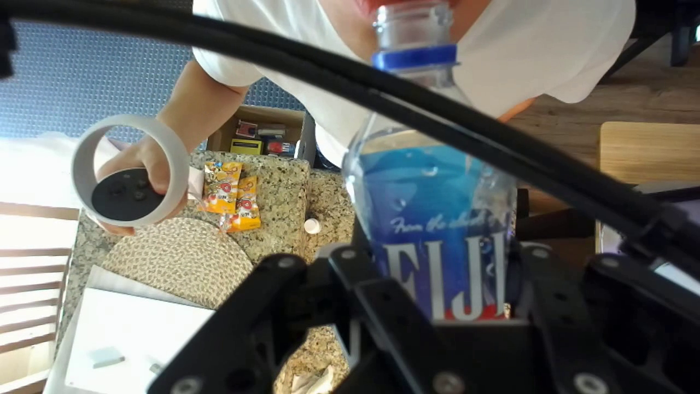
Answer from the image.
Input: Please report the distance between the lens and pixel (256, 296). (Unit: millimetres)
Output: About 104 millimetres.
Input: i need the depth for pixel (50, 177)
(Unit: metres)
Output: About 0.643 metres.
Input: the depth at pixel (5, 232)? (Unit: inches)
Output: About 36.6 inches.
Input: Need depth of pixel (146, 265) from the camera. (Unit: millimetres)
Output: About 842 millimetres.
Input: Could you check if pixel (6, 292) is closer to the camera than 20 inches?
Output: No.
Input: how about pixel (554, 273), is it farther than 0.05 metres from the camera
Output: Yes.
